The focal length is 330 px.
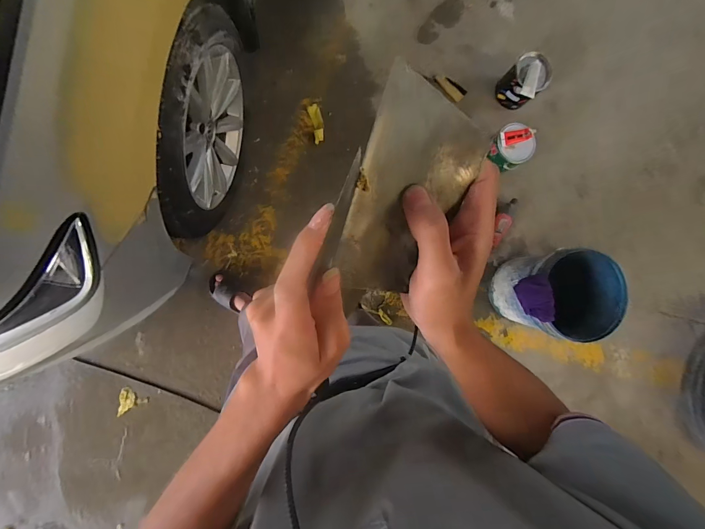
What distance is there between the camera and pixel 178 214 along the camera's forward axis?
2.913 feet

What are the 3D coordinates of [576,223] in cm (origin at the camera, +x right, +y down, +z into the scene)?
(102.0, -18.5, 152.3)

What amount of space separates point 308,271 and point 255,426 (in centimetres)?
15.4

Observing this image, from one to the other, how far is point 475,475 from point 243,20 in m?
1.25

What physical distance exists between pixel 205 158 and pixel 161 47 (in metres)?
0.40

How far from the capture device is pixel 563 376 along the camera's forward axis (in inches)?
61.81

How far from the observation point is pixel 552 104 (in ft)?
4.65

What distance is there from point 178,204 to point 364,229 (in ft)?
2.67

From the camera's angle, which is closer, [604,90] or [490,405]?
[490,405]

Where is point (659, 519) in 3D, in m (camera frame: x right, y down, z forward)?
(0.208, 0.172, 0.226)

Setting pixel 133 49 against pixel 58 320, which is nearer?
pixel 133 49

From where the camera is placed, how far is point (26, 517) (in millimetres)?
1252

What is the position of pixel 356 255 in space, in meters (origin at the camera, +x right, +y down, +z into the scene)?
(0.003, -0.006, 0.214)

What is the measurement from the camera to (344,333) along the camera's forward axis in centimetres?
21.3

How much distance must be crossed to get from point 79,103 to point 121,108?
66 mm

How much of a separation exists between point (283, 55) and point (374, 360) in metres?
1.38

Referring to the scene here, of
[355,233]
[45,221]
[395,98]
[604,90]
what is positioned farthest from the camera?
[604,90]

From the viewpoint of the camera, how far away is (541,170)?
1523mm

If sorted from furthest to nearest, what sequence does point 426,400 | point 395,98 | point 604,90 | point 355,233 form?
point 604,90 > point 426,400 > point 355,233 > point 395,98

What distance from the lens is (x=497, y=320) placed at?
144.1cm

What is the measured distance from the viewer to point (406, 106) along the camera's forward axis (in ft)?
0.60

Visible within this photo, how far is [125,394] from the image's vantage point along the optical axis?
1271 millimetres

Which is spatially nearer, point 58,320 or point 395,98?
point 395,98
